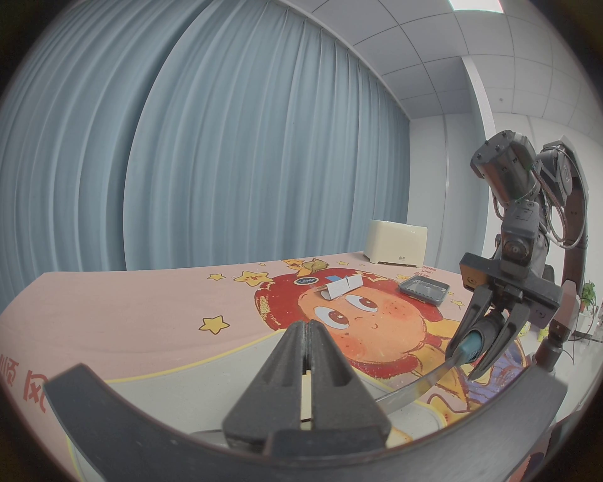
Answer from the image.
The point at (301,246): less than 0.8 meters from camera?
=> No
What depth would a depth sensor at the camera report for the point at (209,180)?
=> Roughly 0.724 meters
How far does the camera sit from the point at (238,315)?
=> Roughly 0.211 meters
the depth at the point at (318,211)?
=> Roughly 1.228 meters
Which is more close to camera, the point at (207,348) or the point at (288,241)?
=> The point at (207,348)
